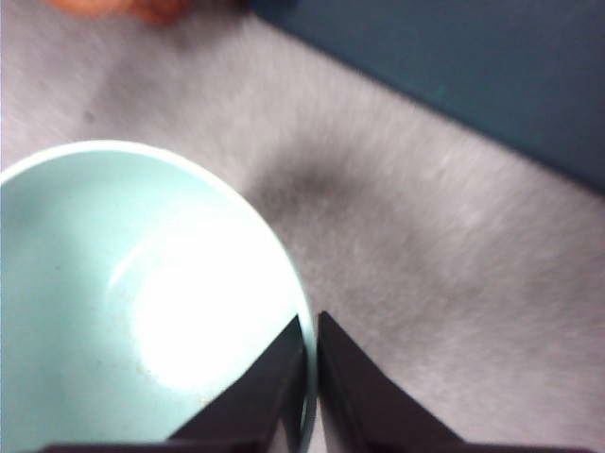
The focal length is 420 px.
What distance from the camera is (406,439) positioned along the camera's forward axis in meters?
0.066

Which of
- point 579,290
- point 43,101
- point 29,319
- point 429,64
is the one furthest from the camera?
point 43,101

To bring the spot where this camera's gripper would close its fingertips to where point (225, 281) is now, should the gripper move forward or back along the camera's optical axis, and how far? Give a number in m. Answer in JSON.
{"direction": "forward", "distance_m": 0.040}

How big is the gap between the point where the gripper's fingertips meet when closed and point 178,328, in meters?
0.069

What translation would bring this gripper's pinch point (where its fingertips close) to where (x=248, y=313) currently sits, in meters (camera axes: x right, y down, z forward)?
(-0.024, 0.004, 0.036)

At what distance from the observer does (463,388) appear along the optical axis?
0.186 m

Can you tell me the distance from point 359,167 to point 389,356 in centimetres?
9.1

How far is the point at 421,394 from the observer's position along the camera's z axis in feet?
0.620

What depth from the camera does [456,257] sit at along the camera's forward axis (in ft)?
0.643

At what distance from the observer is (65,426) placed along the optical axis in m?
0.148

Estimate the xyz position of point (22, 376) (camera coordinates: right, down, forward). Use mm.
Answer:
(-99, 52, 146)

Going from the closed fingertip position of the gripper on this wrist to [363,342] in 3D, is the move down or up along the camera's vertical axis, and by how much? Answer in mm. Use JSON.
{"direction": "down", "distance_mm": 25}

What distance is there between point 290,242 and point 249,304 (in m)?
0.058

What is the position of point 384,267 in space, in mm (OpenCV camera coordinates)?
(35, 20, 201)

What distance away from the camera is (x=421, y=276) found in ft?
0.648

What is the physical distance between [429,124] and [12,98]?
9.65 inches

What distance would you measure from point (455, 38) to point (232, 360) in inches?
7.11

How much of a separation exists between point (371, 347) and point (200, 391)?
7.8 cm

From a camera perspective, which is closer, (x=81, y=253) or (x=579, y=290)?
(x=81, y=253)

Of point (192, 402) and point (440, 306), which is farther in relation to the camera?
point (440, 306)

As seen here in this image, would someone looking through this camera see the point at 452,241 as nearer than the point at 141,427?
No

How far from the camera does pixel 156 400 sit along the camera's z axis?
0.162 m

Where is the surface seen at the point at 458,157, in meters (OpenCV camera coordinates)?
(0.071, -0.032, 0.203)

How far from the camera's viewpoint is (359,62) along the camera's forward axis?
0.215 metres

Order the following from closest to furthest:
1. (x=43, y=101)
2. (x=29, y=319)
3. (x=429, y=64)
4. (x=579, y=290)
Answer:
(x=29, y=319)
(x=579, y=290)
(x=429, y=64)
(x=43, y=101)

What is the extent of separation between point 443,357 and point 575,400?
2.14 inches

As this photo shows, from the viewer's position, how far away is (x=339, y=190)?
0.211 m
